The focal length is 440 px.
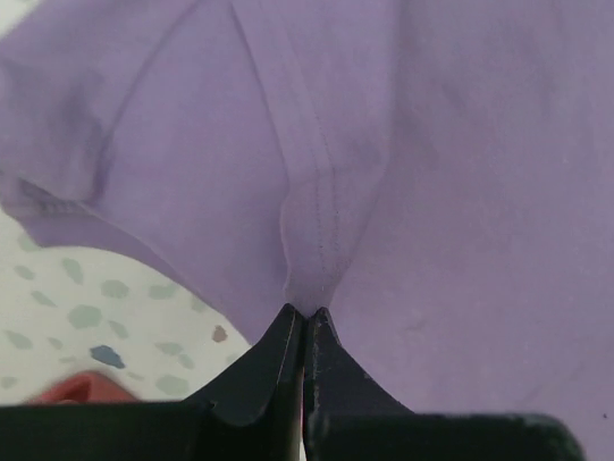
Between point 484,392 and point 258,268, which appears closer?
point 258,268

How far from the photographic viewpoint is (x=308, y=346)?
0.342ft

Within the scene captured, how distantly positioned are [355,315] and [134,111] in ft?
0.518

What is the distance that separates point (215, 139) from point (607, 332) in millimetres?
249

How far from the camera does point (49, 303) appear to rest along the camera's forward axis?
10.23 inches

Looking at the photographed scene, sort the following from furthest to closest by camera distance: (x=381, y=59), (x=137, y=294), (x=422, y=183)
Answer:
(x=137, y=294), (x=422, y=183), (x=381, y=59)

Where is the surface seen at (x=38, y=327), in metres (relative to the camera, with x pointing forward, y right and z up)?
(0.264, -0.157, -0.057)

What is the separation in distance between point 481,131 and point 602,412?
0.198 m

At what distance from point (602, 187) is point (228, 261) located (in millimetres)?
204

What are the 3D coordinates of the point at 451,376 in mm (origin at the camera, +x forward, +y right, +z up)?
(263, 88, -89)

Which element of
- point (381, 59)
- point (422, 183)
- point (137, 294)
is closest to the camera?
point (381, 59)

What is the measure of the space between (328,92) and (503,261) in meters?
0.133

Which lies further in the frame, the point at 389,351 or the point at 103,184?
the point at 389,351

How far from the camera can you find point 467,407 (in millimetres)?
268

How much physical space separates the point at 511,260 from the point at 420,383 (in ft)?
0.302

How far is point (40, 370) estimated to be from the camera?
0.272m

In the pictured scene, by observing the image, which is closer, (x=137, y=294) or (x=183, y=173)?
(x=183, y=173)

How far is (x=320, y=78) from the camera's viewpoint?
210 mm

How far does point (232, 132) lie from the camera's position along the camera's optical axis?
0.715 ft

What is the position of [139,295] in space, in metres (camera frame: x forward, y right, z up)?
(0.256, -0.095, -0.037)

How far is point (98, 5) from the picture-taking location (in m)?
0.207

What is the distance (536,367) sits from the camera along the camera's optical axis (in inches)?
10.18

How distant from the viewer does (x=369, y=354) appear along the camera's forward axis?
10.24 inches
